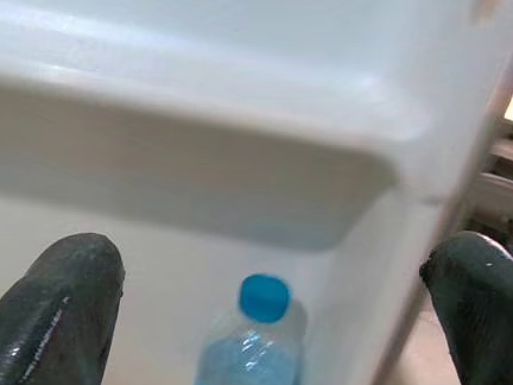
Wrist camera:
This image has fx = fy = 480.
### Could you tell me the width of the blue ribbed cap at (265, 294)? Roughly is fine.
3 cm

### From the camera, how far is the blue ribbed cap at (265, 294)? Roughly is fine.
26 cm

